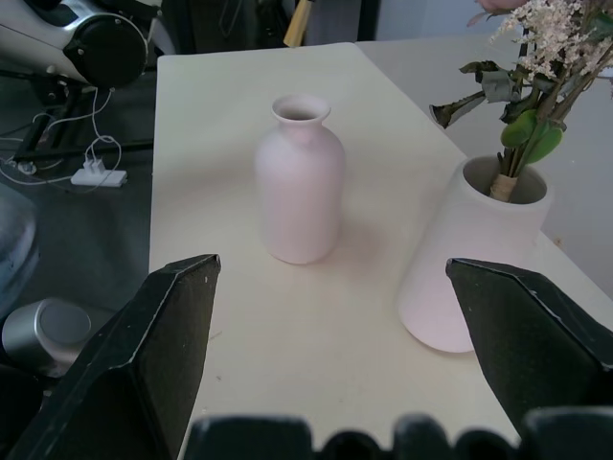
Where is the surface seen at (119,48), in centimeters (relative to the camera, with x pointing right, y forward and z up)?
(-14.8, 30.2, 14.6)

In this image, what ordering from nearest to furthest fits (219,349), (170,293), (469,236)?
(170,293) → (469,236) → (219,349)

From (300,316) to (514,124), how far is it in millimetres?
208

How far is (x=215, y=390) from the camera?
26.9 centimetres

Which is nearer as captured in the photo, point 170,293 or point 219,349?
point 170,293

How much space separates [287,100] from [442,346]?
8.89 inches

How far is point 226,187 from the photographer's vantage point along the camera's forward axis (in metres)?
0.435

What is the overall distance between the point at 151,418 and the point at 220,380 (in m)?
0.229

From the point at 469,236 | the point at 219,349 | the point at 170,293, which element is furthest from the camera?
the point at 219,349

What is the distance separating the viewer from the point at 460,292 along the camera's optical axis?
0.097 metres

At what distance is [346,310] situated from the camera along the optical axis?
1.055 ft

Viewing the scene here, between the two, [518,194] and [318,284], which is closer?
[518,194]

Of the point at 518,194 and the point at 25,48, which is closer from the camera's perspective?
the point at 518,194

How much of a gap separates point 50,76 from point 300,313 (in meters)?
0.290

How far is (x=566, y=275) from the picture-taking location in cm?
35.3

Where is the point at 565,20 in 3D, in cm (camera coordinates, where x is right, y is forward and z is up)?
(12.2, 17.3, 9.6)

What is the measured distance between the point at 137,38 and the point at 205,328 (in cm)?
29.5

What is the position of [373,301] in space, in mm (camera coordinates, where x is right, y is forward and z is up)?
(62, 329, -63)

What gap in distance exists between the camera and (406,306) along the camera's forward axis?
300 millimetres

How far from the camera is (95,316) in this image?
0.500 m

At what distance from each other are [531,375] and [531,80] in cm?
18.0

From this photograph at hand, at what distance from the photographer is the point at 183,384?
7.3 centimetres

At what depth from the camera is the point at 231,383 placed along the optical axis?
0.272 meters
